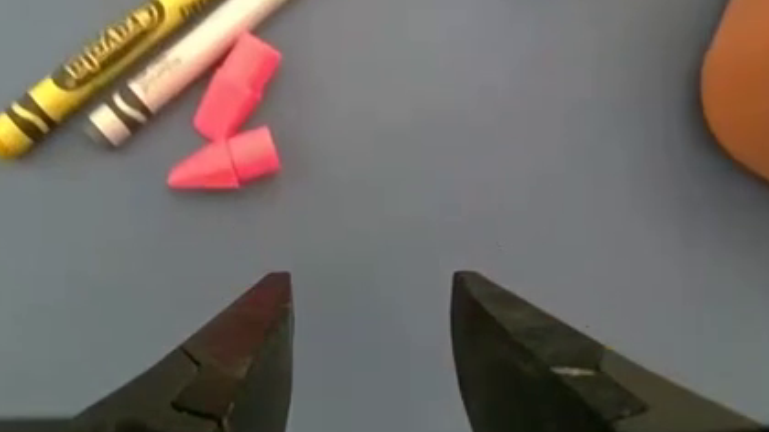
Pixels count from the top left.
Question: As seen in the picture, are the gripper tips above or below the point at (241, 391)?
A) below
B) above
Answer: B

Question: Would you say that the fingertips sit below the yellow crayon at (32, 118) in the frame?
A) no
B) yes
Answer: B

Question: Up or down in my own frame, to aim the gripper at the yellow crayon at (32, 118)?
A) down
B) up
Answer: B

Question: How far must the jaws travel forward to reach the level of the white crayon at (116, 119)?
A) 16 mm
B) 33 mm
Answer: B

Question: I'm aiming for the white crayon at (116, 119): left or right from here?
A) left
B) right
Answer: A

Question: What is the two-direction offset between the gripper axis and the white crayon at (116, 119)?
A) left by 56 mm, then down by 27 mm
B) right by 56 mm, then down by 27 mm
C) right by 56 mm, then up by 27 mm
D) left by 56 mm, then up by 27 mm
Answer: D

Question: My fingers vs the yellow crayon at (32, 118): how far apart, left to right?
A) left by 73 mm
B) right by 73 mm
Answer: A

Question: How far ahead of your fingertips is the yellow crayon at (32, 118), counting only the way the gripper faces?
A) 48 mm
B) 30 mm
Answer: B

